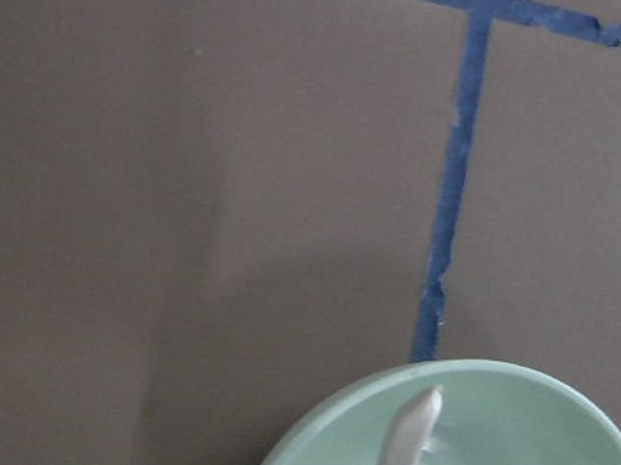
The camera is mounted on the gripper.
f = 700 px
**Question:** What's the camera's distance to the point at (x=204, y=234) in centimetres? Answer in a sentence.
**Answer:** I'd estimate 23.7 cm.

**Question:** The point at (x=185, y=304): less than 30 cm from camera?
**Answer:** Yes

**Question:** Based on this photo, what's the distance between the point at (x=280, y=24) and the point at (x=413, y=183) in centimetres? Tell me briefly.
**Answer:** Looks like 7.2 cm.

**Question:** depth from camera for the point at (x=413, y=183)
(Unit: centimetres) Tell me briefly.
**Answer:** 25.0 cm or so.

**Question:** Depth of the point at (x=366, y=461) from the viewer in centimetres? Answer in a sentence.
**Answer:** I'd estimate 25.0 cm.

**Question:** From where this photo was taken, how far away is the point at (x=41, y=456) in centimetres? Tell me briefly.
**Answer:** Depth: 23.0 cm.

